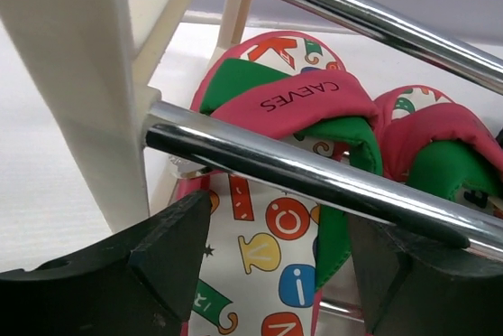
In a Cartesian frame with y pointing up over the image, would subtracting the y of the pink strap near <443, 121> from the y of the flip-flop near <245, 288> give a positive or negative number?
negative
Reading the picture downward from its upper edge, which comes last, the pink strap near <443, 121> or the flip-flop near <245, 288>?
the flip-flop
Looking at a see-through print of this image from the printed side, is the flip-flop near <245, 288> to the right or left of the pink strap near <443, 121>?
left
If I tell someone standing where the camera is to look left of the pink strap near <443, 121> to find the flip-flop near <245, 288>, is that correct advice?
yes
